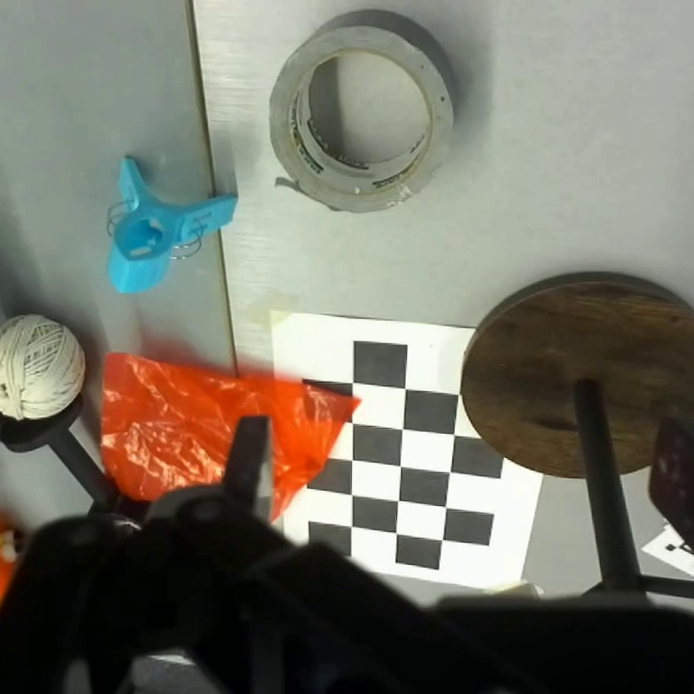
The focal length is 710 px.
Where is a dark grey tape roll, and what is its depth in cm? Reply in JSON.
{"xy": [355, 186], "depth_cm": 42.1}
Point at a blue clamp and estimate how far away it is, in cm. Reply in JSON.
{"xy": [158, 227], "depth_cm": 42.6}
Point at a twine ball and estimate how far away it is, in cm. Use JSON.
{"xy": [30, 355], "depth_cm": 52.2}
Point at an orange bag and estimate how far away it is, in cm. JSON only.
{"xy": [175, 408], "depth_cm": 56.2}
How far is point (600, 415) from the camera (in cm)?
45.5
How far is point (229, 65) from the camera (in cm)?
43.4
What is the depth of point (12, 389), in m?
0.525
